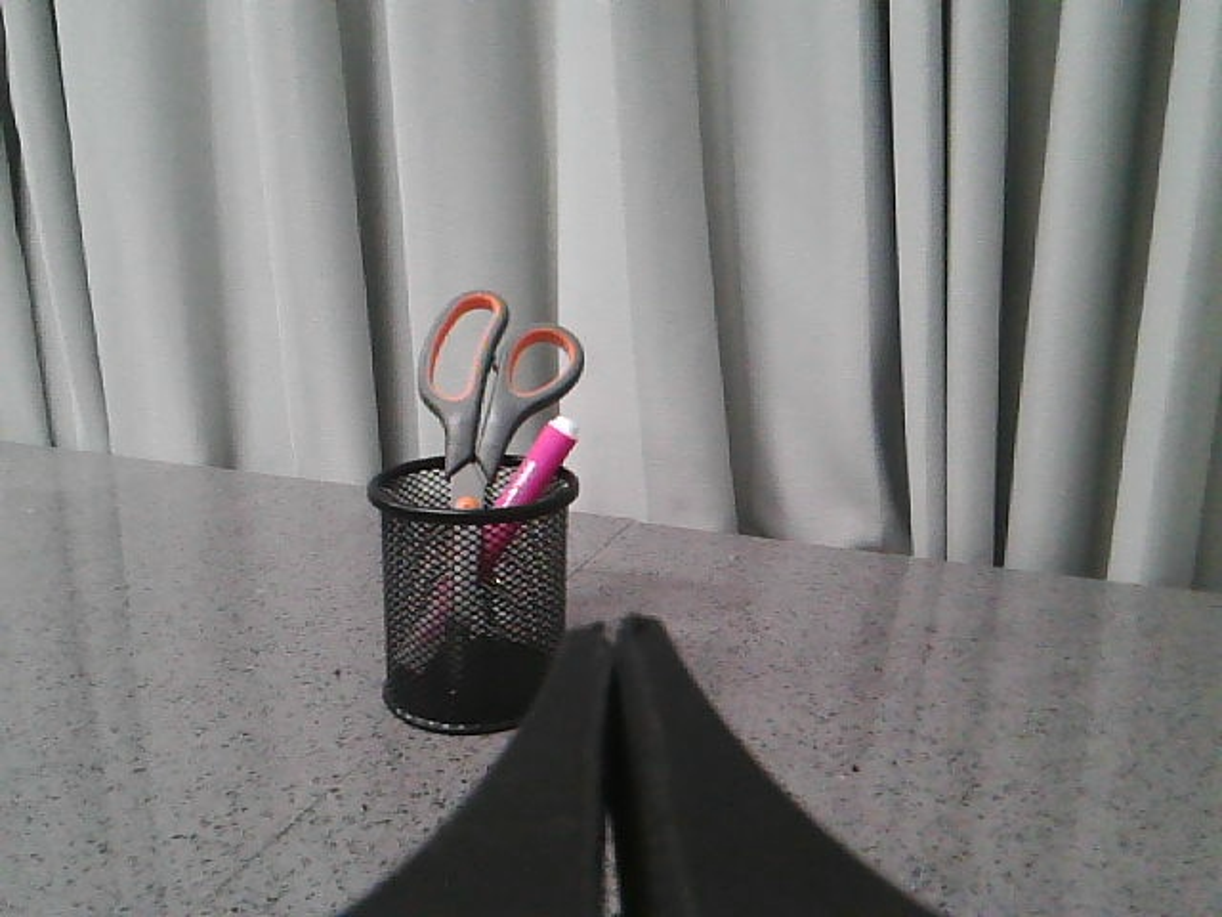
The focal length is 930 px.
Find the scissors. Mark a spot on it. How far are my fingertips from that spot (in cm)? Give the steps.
Where the fingertips would meet: pixel (623, 693), depth ≈ 11.7 cm
Scissors: pixel (482, 415), depth ≈ 44.9 cm
Forward = object depth - fingertip depth = 44.9 - 11.7 = 33.2 cm
Right of the fingertips ≈ -6.6 cm
Down from the fingertips ≈ -4.3 cm
Straight-line distance = √(forward² + right² + down²) = √(33.2² + (-6.6)² + (-4.3)²) = 34.1 cm
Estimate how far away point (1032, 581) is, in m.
0.557
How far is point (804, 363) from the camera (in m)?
0.631
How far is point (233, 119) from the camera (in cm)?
75.0
